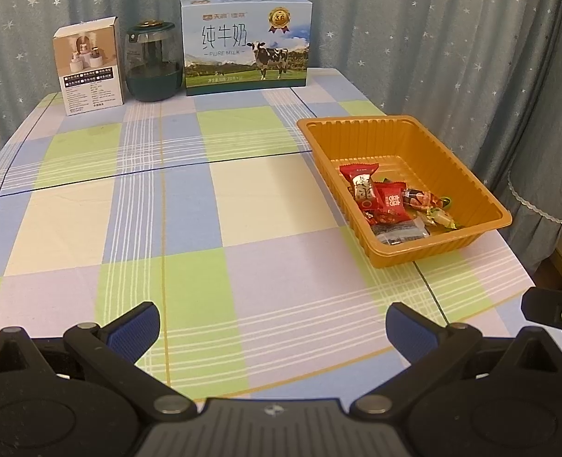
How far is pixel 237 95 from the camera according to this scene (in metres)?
0.695

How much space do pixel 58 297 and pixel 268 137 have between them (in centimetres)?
41.6

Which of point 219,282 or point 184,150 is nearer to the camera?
point 219,282

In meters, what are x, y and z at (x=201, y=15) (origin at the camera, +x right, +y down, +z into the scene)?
(-0.155, -0.423, 0.578)

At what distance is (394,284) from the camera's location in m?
0.376

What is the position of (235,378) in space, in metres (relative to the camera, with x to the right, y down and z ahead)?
(-0.041, 0.137, 0.291)

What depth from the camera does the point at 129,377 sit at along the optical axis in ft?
0.215

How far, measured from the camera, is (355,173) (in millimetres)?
428

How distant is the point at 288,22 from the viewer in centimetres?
63.7

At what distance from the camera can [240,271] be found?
379mm

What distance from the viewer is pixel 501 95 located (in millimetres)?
1029

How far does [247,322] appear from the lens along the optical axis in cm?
33.4

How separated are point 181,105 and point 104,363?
0.668 meters

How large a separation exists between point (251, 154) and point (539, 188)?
1.212m

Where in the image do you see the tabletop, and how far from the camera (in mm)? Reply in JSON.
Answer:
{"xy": [199, 225], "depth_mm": 425}

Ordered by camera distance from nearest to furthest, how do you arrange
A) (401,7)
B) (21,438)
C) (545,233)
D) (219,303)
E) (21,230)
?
(21,438) → (219,303) → (21,230) → (401,7) → (545,233)

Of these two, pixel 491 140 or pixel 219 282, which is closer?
pixel 219 282

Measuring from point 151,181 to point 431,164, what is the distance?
1.401ft
